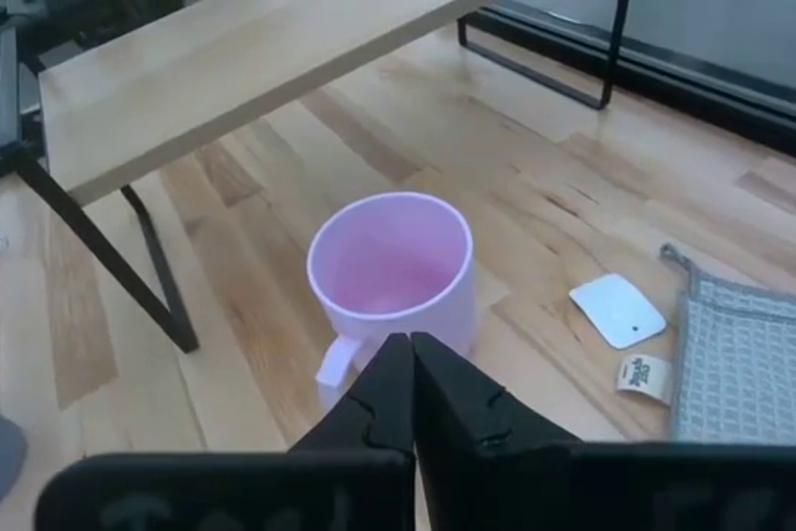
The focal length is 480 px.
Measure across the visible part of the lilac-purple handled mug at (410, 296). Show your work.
Physical size ≈ 7.7 cm
Opposite edges: (319, 304), (474, 291)
Size in pixels = √((474 - 319)² + (304 - 291)²) = 156 px
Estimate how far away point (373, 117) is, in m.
0.494
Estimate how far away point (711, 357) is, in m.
0.257
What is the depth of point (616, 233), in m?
0.332
